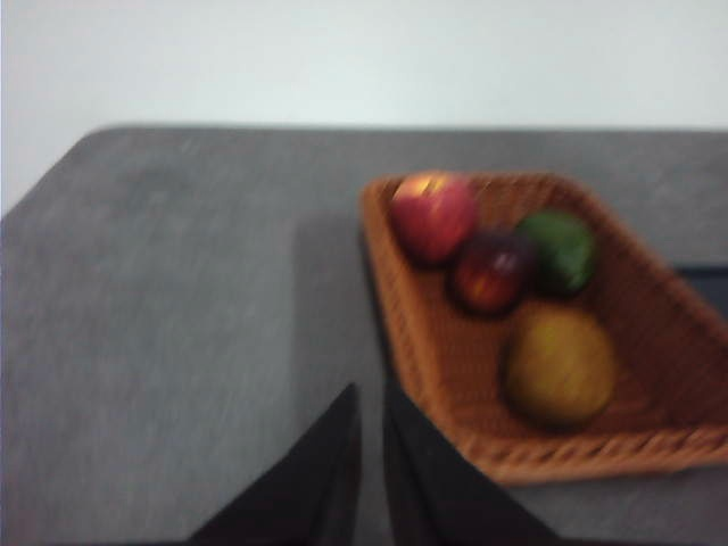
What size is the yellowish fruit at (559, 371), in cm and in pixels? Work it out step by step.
Actual size ~ 7.1 cm
Edges: (546, 424), (575, 309)
Apparent size = sqrt((575 - 546)**2 + (424 - 309)**2) = 119 px
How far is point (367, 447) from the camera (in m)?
0.293
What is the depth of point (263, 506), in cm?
7.4
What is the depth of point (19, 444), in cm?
28.4
